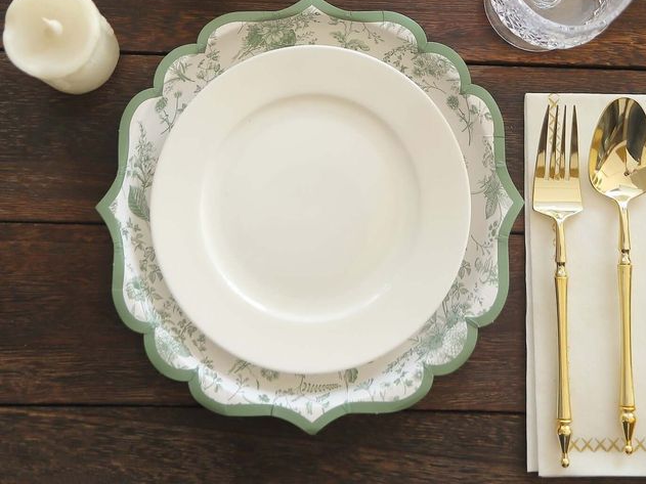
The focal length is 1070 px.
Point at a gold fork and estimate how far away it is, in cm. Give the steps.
Pixel: (558, 210)
Endpoints: (558, 105), (564, 468)
Size in pixels = √((564 − 558)² + (468 − 105)²) = 363 px
Real size ≈ 20.3 cm
Distance from the camera = focal length × real size / size in pixels = 1070 × 20.3 / 363 = 59.8 cm
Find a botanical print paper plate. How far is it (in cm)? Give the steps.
Pixel: (355, 382)
Endpoints: (248, 412), (380, 13)
Size in pixels = √((380 − 248)² + (412 − 13)²) = 420 px
Real size ≈ 22.4 cm
Distance from the camera = focal length × real size / size in pixels = 1070 × 22.4 / 420 = 57.1 cm
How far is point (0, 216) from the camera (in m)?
0.593
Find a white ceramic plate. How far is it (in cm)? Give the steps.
Pixel: (311, 209)
Endpoints: (271, 368), (351, 52)
Size in pixels = √((351 − 271)² + (368 − 52)²) = 326 px
Real size ≈ 17.6 cm
Distance from the camera = focal length × real size / size in pixels = 1070 × 17.6 / 326 = 57.8 cm
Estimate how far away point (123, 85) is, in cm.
60.6
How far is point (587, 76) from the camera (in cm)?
62.2
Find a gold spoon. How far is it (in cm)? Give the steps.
Pixel: (622, 183)
Endpoints: (622, 97), (629, 453)
Size in pixels = √((629 − 622)² + (453 − 97)²) = 356 px
Real size ≈ 20.1 cm
Distance from the camera = focal length × real size / size in pixels = 1070 × 20.1 / 356 = 60.4 cm
